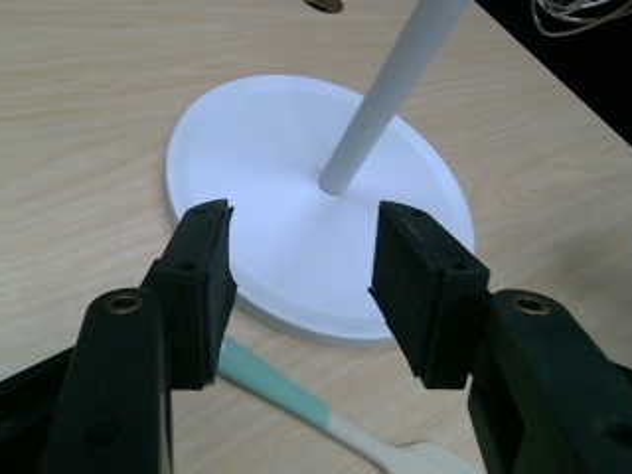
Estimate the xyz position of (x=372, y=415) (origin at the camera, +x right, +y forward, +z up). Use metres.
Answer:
(0.028, 0.218, -0.090)

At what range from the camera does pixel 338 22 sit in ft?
1.39

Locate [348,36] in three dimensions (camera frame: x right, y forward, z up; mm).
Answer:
(30, 416, 193)

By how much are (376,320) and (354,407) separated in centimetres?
4.7

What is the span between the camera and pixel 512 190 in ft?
1.21

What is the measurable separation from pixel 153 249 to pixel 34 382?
0.541 feet

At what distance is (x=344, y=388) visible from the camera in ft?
0.72

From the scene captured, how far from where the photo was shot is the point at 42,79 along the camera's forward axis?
0.26 m

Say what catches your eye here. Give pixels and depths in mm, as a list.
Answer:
- spatula handle (283, 394): 202 mm

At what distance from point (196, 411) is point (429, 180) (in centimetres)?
22.3

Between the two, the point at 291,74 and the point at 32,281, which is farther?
the point at 291,74

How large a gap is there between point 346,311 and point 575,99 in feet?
1.43

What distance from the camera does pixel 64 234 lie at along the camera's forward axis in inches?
8.23

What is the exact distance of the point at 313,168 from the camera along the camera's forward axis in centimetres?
28.4

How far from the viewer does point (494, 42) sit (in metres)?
0.52

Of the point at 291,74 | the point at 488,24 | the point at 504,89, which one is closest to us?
the point at 291,74

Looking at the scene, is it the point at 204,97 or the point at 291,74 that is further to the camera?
the point at 291,74

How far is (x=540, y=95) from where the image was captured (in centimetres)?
48.6
